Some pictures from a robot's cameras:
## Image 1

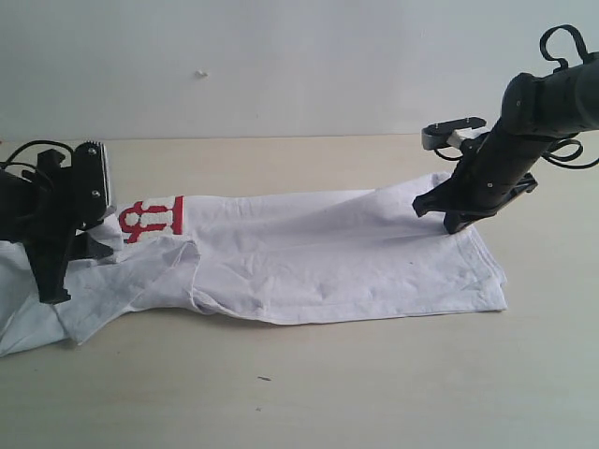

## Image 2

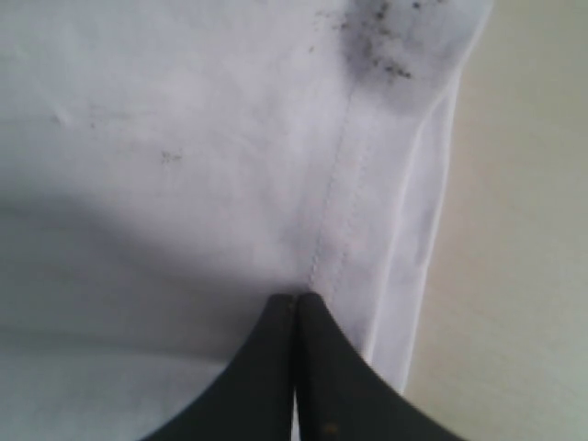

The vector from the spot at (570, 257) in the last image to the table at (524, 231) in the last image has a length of 0.6 inches.
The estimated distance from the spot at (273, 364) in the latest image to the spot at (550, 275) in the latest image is 3.8 inches.
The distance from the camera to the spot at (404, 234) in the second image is 5.4 inches.
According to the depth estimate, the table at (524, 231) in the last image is 5.3 inches from the camera.
